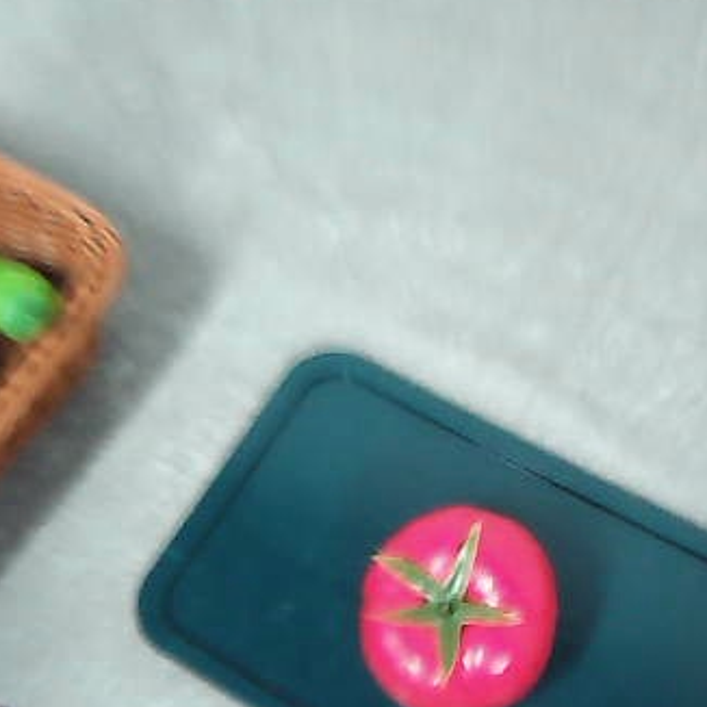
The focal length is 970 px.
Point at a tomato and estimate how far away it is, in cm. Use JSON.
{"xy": [458, 612], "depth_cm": 35.0}
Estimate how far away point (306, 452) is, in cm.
44.6
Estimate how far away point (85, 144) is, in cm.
51.8
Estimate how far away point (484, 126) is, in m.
0.50
